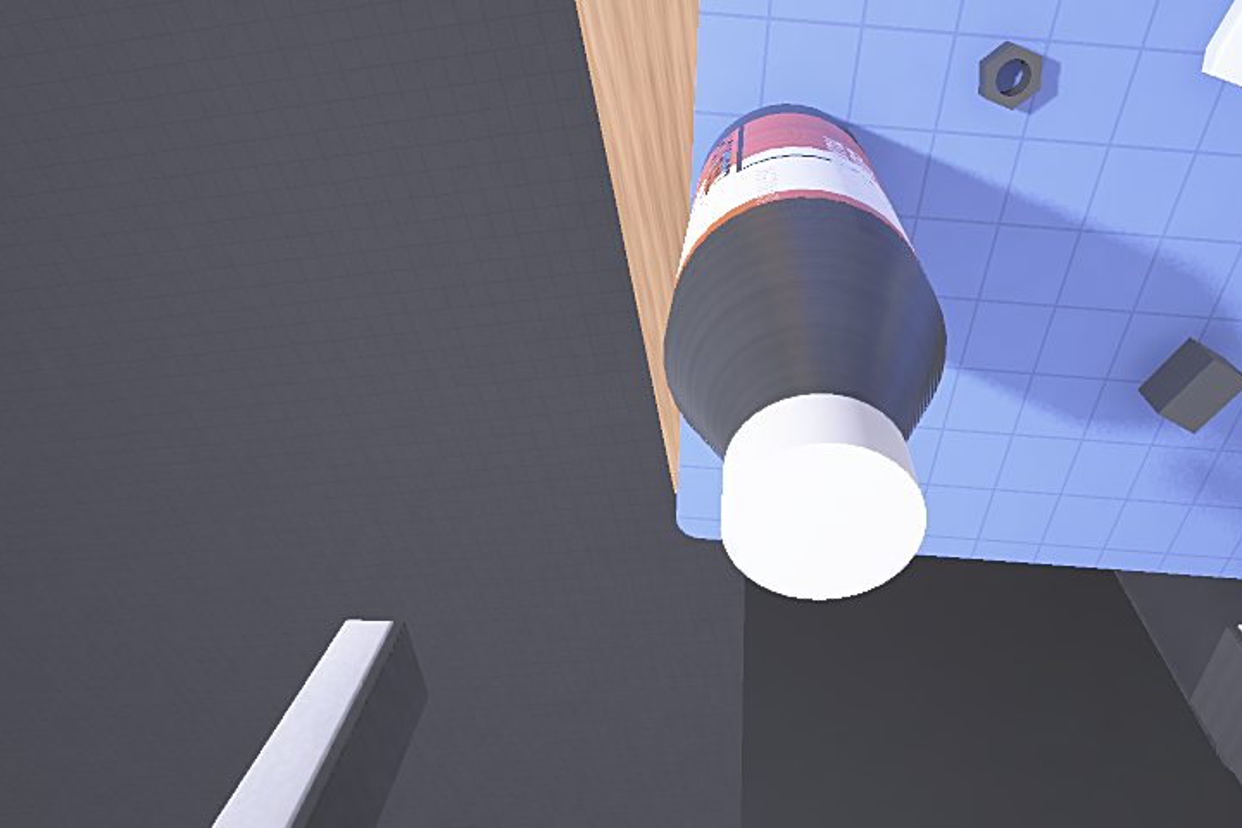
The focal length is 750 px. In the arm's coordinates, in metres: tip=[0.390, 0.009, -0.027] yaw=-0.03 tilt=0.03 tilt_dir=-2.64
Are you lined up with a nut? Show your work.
Nut: pixel (1023, 85)
Spot straight below the gripper: (800, 533)
Offset right in the picture ≈ 0.073 m
Offset up in the picture ≈ 0.037 m
Picture right, in the arm's axes = (cos(yaw), sin(yaw)) = (cos(-0.03), sin(-0.03)) = (1.000, -0.030)
Picture up, in the arm's axes = (-sin(yaw), cos(yaw)) = (0.030, 1.000)
Move = offset right × picture right + offset up × picture up = 0.073 × (1.000, -0.030) + 0.037 × (0.030, 1.000) = (0.074, 0.035) m
New position = tip + move = (0.390, 0.009) + (0.074, 0.035) = (0.464, 0.044) m
Distance to move = √(0.074² + 0.035²) = 0.082 m
Lined up (within 0.02 m)? 0.082 ≥ 0.02, so no
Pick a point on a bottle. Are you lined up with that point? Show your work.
Bottle: pixel (801, 344)
Spot straight below the gripper: (800, 533)
Offset right in the picture ≈ 0.000 m
Offset up in the picture ≈ 0.018 m
Picture right, in the arm's axes = (cos(yaw), sin(yaw)) = (cos(-0.03), sin(-0.03)) = (1.000, -0.030)
Picture up, in the arm's axes = (-sin(yaw), cos(yaw)) = (0.030, 1.000)
Move = offset right × picture right + offset up × picture up = 0.000 × (1.000, -0.030) + 0.018 × (0.030, 1.000) = (0.001, 0.018) m
New position = tip + move = (0.390, 0.009) + (0.001, 0.018) = (0.391, 0.027) m
Distance to move = √(0.001² + 0.018²) = 0.018 m
Lined up (within 0.02 m)? 0.018 < 0.02, so yes
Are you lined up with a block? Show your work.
Block: pixel (1192, 385)
Spot straight below the gripper: (800, 533)
Offset right in the picture ≈ 0.150 m
Offset up in the picture ≈ -0.060 m (measured in the arm's xy plane; from this camera angle, the point appears above the landing spot)
Picture right, in the arm's axes = (cos(yaw), sin(yaw)) = (cos(-0.03), sin(-0.03)) = (1.000, -0.030)
Picture up, in the arm's axes = (-sin(yaw), cos(yaw)) = (0.030, 1.000)
Move = offset right × picture right + offset up × picture up = 0.150 × (1.000, -0.030) + (-0.060) × (0.030, 1.000) = (0.148, -0.065) m
New position = tip + move = (0.390, 0.009) + (0.148, -0.065) = (0.538, -0.056) m
Distance to move = √(0.148² + (-0.065)²) = 0.162 m
Lined up (within 0.02 m)? 0.162 ≥ 0.02, so no
